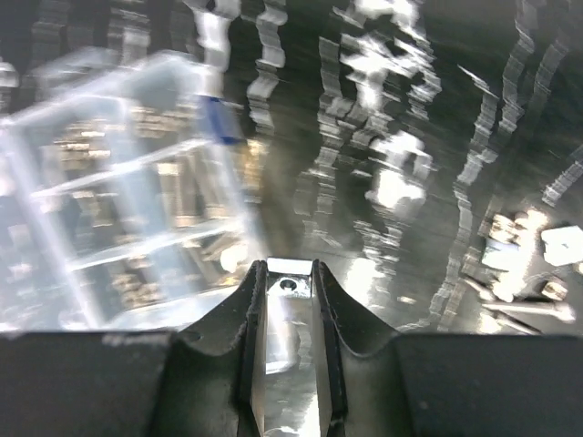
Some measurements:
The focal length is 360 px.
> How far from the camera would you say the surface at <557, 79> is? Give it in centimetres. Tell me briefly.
The range from the camera to the surface at <557, 79> is 19.4 cm.
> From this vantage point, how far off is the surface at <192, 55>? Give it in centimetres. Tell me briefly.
The depth of the surface at <192, 55> is 22.4 cm.
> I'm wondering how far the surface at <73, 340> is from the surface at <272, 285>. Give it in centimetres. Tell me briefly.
The estimated distance from the surface at <73, 340> to the surface at <272, 285> is 10.5 cm.
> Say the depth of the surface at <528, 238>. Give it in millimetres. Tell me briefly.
In camera coordinates, the surface at <528, 238> has a depth of 218 mm.
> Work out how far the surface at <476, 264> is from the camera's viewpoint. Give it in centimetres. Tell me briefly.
From the viewpoint of this photo, the surface at <476, 264> is 22.8 cm away.
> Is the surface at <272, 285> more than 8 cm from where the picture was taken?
Yes
